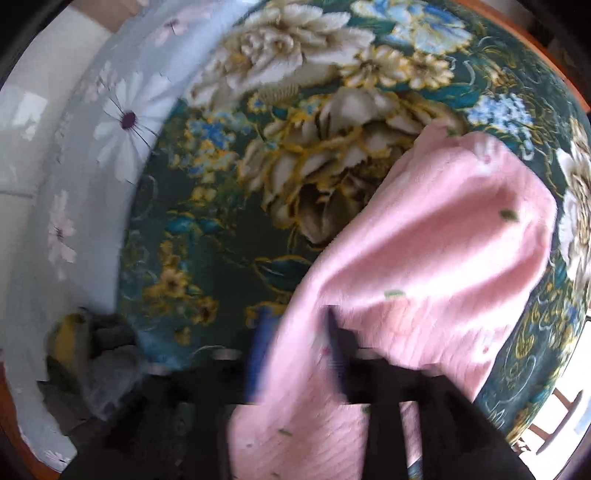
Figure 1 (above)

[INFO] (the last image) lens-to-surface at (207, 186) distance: 0.238 m.
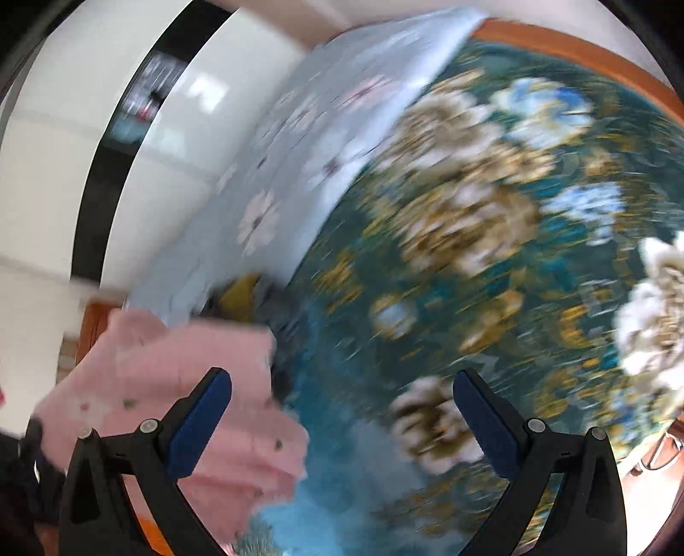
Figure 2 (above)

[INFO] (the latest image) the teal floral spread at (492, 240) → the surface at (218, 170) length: 1.483 m.
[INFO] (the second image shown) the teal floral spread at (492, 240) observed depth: 0.344 m.
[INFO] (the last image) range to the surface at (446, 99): 0.424 m.
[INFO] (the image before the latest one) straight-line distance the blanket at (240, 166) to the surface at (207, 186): 0.046 m.
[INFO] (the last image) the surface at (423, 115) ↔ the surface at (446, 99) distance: 0.067 m.
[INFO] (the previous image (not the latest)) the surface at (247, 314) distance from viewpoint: 0.221 m.
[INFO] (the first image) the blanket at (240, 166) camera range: 0.228 m.
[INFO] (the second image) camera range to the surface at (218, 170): 1.293 m.
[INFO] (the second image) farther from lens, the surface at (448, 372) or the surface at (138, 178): The surface at (138, 178).
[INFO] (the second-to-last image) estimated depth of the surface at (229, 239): 0.228 m.
